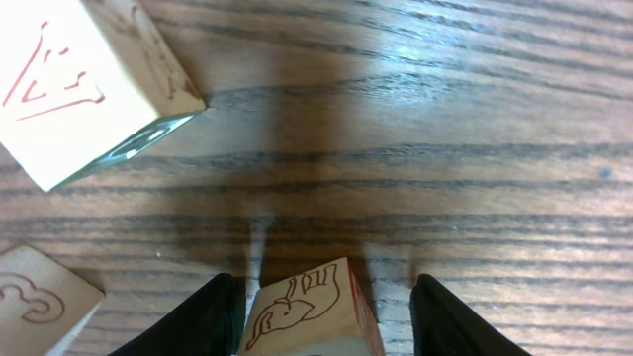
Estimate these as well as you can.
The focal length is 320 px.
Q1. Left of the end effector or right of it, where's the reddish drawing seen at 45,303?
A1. Left.

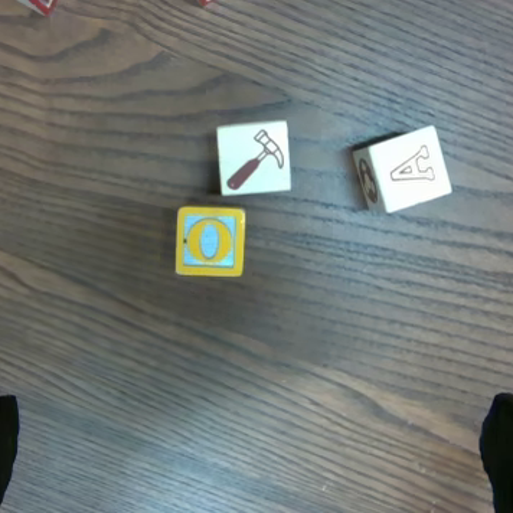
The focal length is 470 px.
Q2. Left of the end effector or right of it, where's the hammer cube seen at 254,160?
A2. Right.

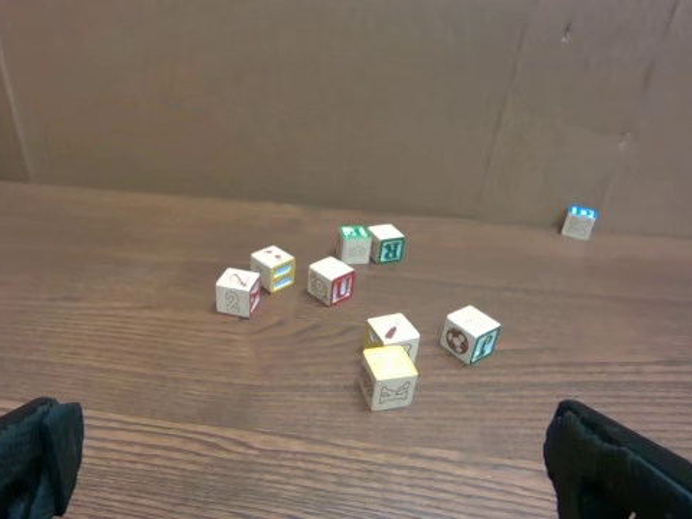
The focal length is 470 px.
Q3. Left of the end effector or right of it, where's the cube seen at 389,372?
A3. Right.

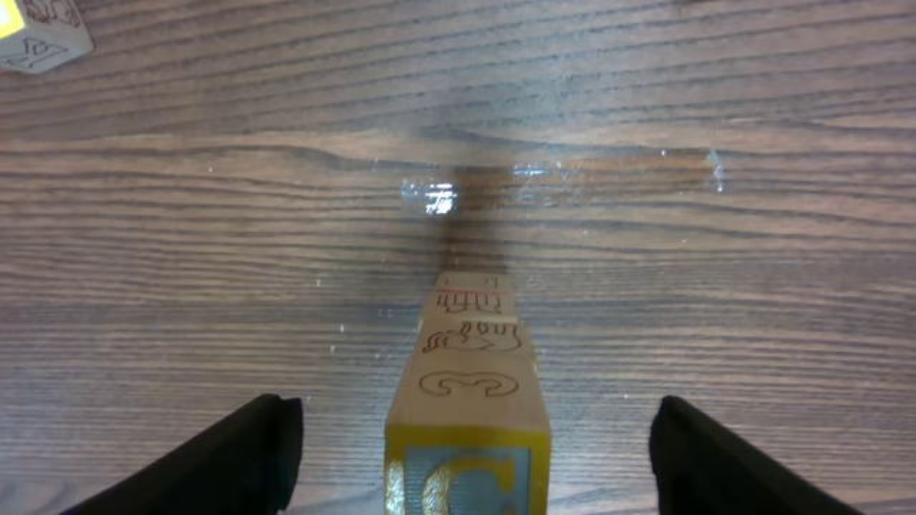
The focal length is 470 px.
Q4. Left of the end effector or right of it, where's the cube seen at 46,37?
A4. Left.

